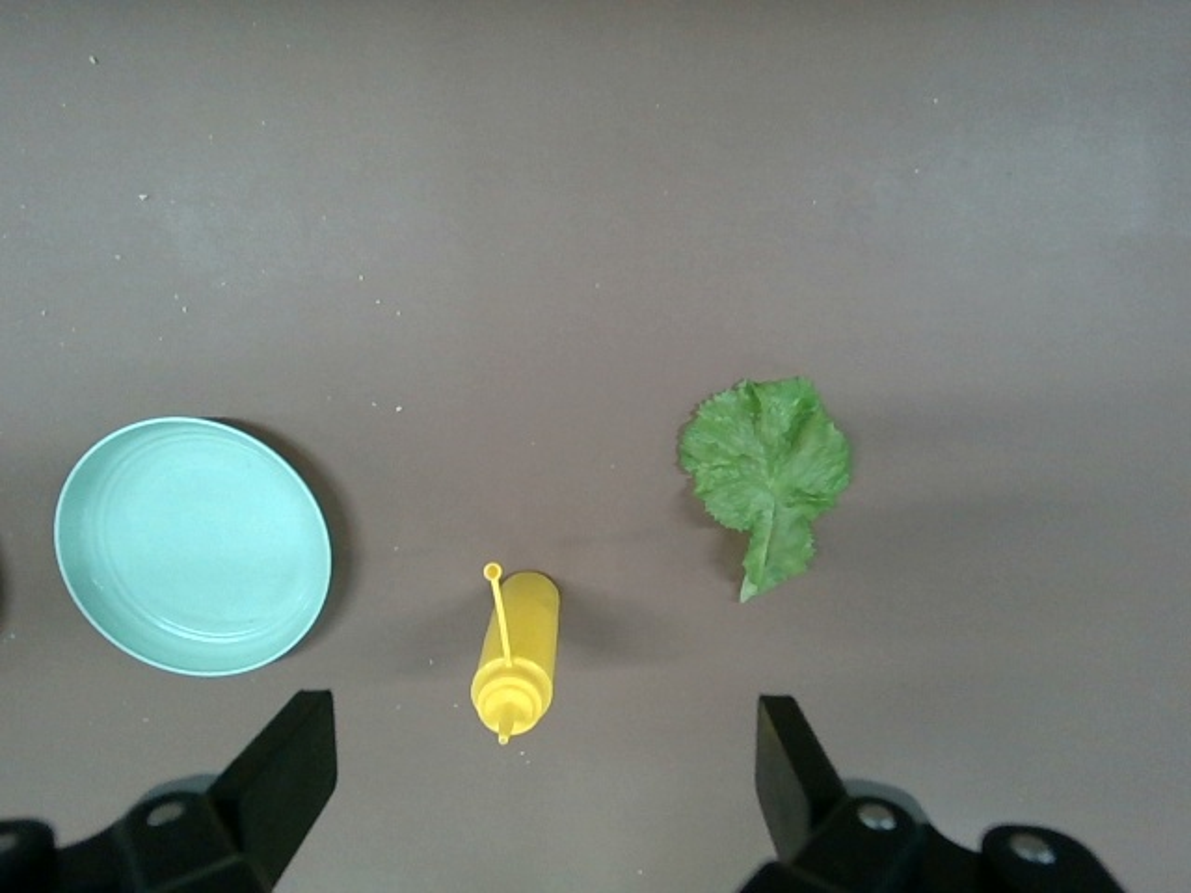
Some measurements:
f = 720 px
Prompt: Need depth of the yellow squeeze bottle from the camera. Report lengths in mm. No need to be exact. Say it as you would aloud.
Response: Four hundred eleven millimetres

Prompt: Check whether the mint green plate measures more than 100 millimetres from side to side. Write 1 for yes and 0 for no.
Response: 1

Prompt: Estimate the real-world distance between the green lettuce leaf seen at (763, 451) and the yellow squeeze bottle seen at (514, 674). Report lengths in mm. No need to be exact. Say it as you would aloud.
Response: Two hundred forty millimetres

